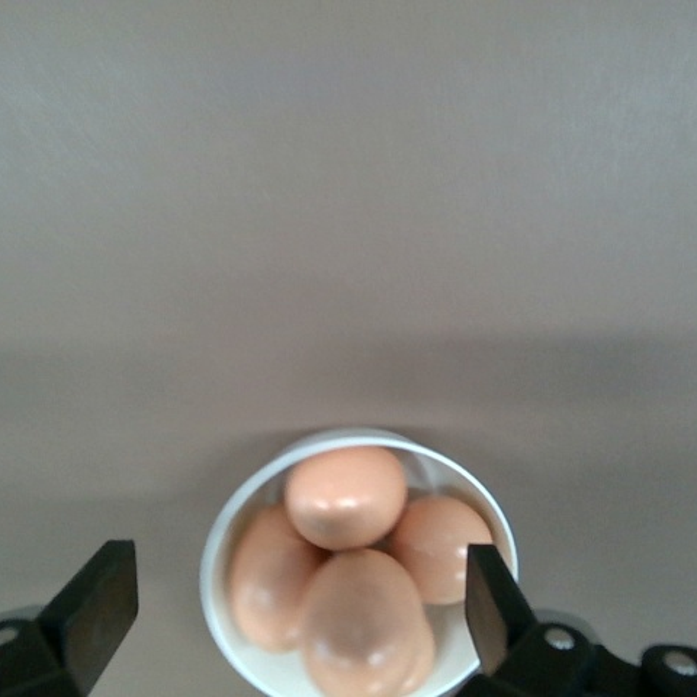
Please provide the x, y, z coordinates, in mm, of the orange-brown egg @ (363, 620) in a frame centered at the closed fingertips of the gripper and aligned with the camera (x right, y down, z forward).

(18, 29, 21)

